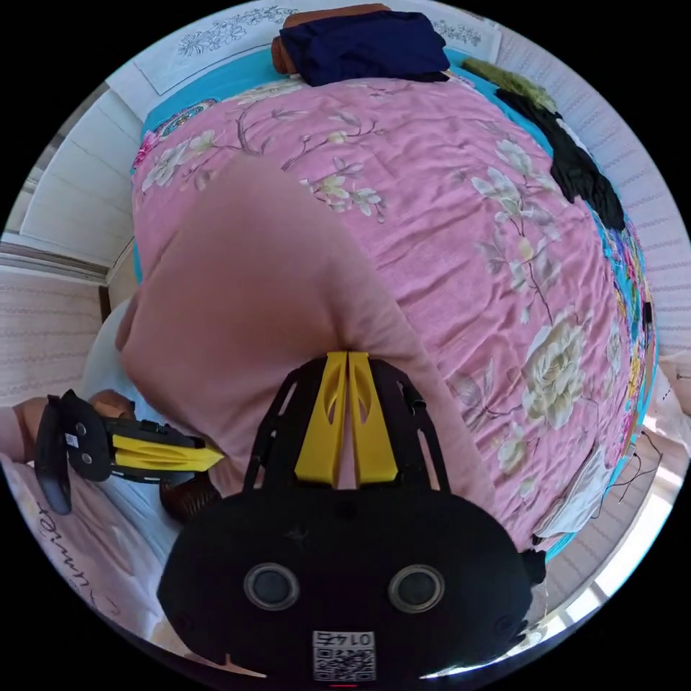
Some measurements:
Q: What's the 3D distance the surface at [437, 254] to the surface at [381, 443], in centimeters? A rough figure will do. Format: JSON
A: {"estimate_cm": 18}
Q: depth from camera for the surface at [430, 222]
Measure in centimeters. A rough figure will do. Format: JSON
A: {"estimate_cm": 17}
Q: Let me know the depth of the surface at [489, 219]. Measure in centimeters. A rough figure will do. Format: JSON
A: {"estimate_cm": 17}
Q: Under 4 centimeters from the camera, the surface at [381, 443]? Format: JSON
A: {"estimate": false}
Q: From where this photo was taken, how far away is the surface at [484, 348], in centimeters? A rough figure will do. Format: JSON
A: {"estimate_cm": 18}
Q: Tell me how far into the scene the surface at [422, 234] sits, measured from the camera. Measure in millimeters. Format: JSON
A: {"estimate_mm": 168}
